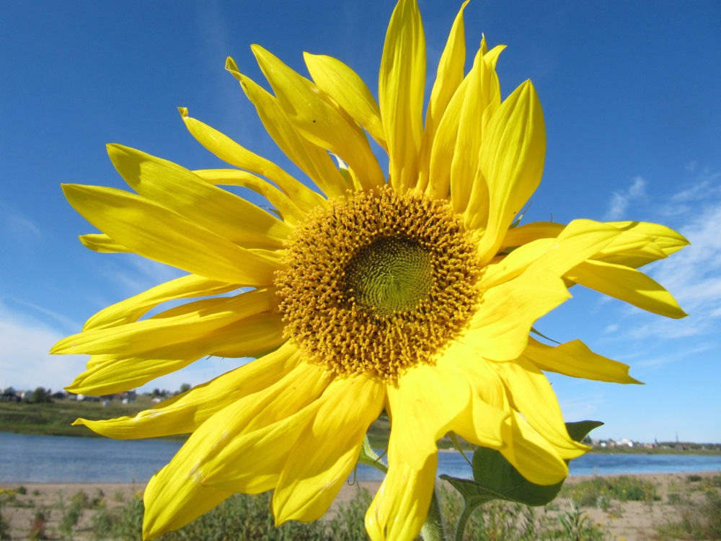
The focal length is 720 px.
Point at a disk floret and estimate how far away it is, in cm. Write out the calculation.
Location: (378, 282)
Edge pixels: (284, 321), (473, 243)
Size in the image = √((473 - 284)² + (321 - 243)²) = 204 px
Actual size ≈ 8.6 cm
Depth = focal length · actual size / size in the image = 720 · 8.6 / 204 = 30.4 cm
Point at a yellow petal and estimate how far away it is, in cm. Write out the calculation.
Location: (198, 399)
Edge pixels: (73, 423), (295, 361)
Size in the image = √((295 - 73)² + (423 - 361)²) = 230 px
Actual size ≈ 8.4 cm
Depth = focal length · actual size / size in the image = 720 · 8.4 / 230 = 26.3 cm
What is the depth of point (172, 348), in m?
0.276
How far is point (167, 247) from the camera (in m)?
0.268
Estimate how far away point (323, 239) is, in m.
0.311
